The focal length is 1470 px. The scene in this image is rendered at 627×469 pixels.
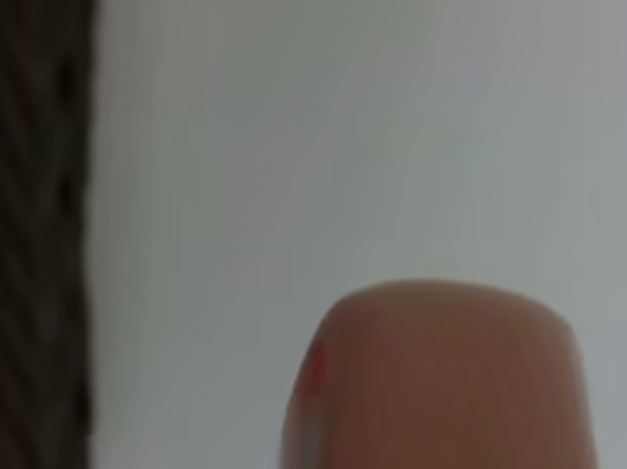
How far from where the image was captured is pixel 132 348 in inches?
11.66

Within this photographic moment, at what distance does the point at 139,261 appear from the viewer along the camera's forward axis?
289 millimetres

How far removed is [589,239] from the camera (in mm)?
271

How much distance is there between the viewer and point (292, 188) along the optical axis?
27.8cm

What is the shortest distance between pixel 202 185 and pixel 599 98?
0.08m

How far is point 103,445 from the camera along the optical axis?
30.5 cm

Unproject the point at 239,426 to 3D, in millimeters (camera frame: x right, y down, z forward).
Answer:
(-15, 39, 298)

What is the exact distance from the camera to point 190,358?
0.967ft

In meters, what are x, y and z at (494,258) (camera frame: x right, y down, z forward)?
(0.034, 0.005, 0.276)

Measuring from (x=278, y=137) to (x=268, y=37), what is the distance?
0.02 metres

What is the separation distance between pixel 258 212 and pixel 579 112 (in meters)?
0.06

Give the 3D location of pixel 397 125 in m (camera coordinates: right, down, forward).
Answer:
(0.015, -0.020, 0.270)

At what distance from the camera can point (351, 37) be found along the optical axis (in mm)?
266

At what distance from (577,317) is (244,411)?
0.229 feet

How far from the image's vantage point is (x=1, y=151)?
20.1cm

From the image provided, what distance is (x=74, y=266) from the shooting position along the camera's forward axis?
286 millimetres
